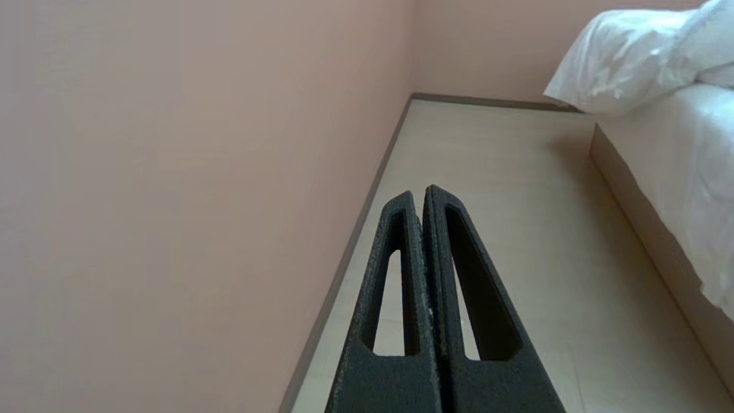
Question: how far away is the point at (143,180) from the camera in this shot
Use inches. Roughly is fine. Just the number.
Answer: 16

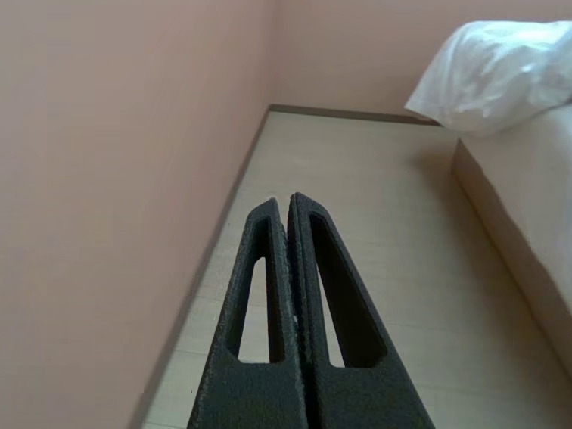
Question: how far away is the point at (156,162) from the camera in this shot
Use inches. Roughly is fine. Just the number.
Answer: 32

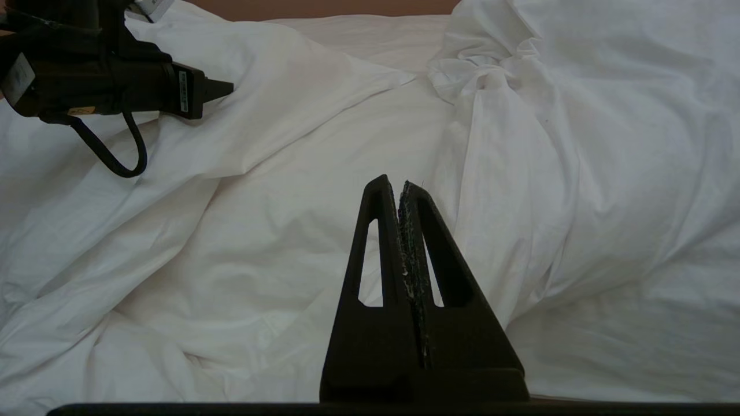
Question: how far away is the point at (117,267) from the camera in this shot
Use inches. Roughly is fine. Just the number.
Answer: 16

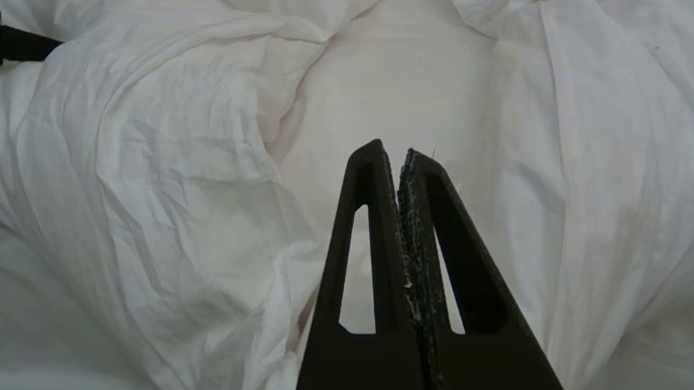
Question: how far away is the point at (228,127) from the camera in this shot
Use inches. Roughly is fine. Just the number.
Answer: 13

